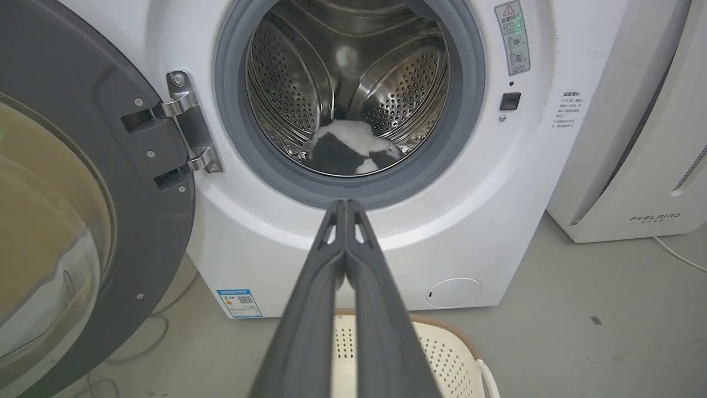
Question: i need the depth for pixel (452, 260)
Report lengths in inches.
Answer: About 19.5 in.

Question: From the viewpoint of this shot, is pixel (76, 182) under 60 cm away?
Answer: Yes.

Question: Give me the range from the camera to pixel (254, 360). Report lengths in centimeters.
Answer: About 56.0 cm.

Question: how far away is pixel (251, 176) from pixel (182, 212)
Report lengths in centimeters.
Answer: About 10.4 cm.

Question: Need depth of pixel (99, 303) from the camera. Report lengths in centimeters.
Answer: About 31.2 cm.

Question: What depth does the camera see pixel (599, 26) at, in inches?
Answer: About 10.8 in.

